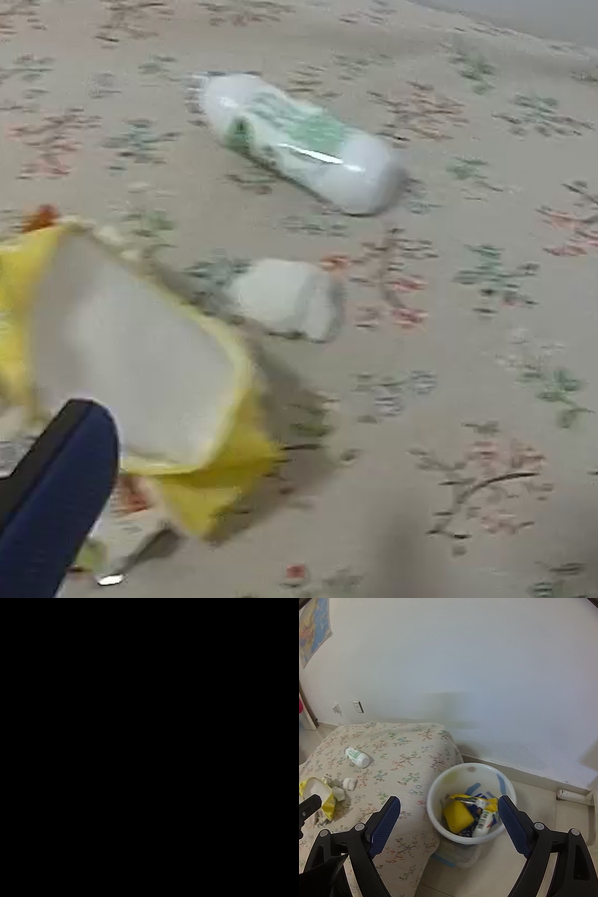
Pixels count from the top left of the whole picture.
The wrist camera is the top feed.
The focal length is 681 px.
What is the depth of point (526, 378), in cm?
27.7
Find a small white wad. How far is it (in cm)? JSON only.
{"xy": [290, 296], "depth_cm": 27.3}
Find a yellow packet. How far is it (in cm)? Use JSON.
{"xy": [97, 362], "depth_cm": 17.8}
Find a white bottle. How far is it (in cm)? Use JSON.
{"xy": [301, 141], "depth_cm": 31.9}
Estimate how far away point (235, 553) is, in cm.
21.2
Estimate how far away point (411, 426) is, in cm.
25.8
